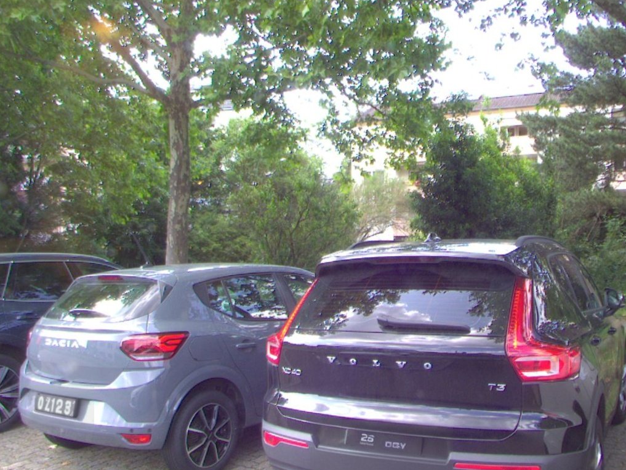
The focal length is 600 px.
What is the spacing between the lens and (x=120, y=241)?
3320 centimetres

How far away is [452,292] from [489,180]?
12.0 meters

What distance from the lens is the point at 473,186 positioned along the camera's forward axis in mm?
14463

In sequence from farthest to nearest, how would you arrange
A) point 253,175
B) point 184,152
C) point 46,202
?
point 253,175 → point 46,202 → point 184,152

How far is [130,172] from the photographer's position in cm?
2404

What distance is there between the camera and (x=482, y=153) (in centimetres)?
1498

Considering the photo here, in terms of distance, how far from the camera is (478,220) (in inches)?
590

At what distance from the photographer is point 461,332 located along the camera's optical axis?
2.68 m

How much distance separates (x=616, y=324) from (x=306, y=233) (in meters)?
17.5

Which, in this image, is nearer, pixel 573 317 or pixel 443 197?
pixel 573 317

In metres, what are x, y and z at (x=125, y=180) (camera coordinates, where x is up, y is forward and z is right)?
(1.98, 24.20, -7.09)

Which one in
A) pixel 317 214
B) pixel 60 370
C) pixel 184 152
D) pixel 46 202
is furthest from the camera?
pixel 46 202

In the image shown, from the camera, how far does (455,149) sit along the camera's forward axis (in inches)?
603

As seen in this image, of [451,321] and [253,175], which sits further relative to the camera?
[253,175]

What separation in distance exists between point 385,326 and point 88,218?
27.6 metres

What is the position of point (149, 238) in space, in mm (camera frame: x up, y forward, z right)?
(-211, 34400, -8879)

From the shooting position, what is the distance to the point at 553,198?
48.9 ft

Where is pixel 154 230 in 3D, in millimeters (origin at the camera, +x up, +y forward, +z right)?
(208, 37551, -9408)

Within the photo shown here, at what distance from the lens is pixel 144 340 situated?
13.7 feet

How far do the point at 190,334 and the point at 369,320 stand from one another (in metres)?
1.82

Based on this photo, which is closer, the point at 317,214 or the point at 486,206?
the point at 486,206

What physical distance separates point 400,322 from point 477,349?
37 cm

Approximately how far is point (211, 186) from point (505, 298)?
38486 mm
